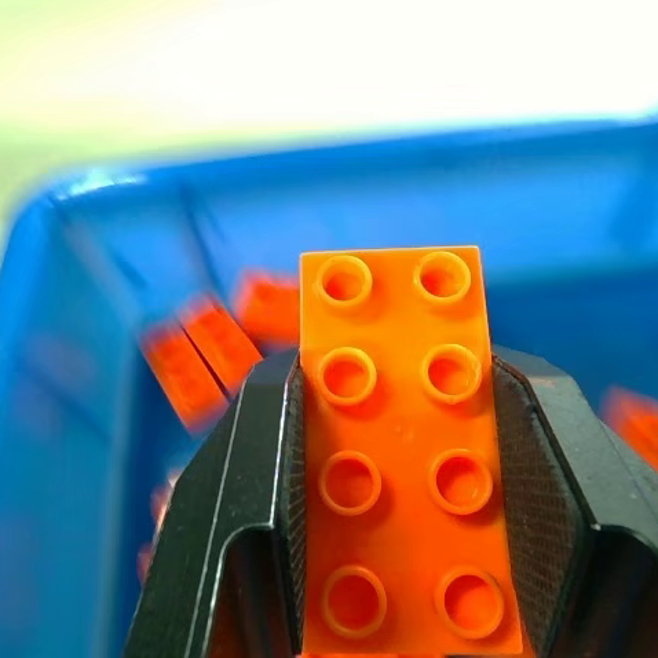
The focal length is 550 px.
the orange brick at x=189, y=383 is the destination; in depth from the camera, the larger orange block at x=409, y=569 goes farther
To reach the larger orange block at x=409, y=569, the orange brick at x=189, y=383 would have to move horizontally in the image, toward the right.
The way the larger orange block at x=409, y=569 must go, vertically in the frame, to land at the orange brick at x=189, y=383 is up.
